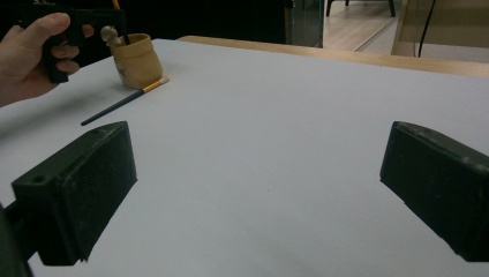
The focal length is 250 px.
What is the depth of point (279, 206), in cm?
20.5
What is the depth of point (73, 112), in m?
0.407
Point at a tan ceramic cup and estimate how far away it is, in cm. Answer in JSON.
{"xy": [137, 65], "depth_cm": 41.7}
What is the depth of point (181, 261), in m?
0.179
